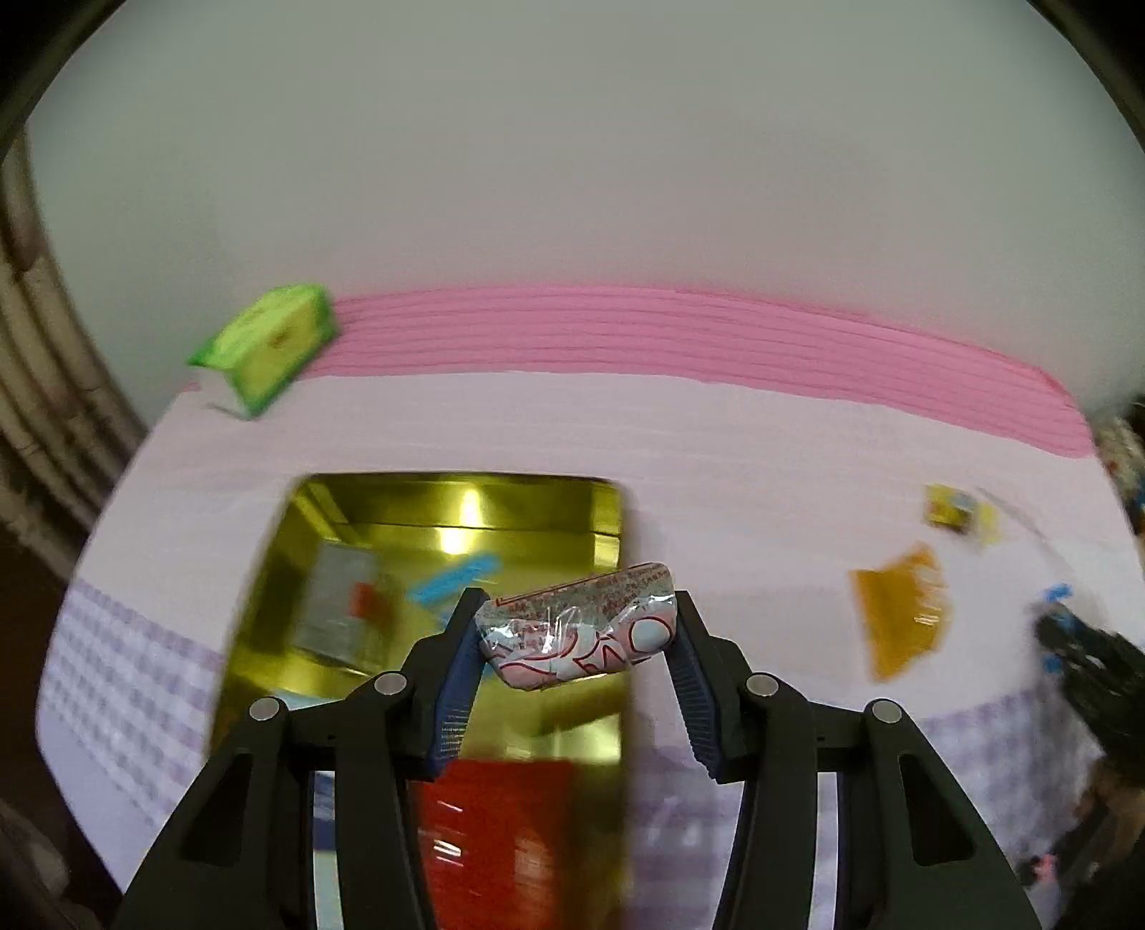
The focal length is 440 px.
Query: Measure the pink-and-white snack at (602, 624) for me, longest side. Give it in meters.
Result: roughly 0.048 meters
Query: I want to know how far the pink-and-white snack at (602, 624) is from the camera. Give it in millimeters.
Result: roughly 101 millimeters
